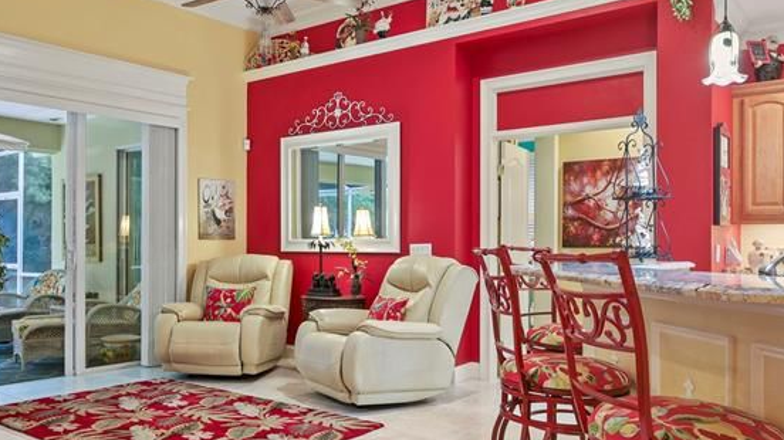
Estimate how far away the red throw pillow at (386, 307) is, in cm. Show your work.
Edges: (369, 308), (407, 309)
True size ≈ 29.5 cm
Size in the image = √((407 − 369)² + (309 − 308)²) = 38 px
Focal length ≈ 660 px
Distance = focal length × true size / size in the image = 660 × 29.5 / 38 = 512.4 cm
